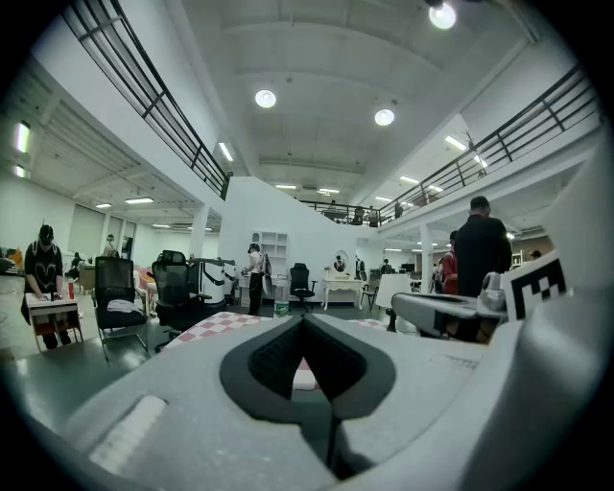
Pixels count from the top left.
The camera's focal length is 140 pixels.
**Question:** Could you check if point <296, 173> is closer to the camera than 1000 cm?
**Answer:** Yes

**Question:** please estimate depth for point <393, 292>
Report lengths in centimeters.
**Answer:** 65.6 cm

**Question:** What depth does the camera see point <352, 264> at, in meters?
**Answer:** 4.003 m

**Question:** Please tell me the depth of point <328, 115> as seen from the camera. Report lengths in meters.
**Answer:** 3.750 m

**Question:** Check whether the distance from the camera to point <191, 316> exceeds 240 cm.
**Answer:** No

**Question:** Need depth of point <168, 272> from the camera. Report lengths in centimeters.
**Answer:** 134.9 cm

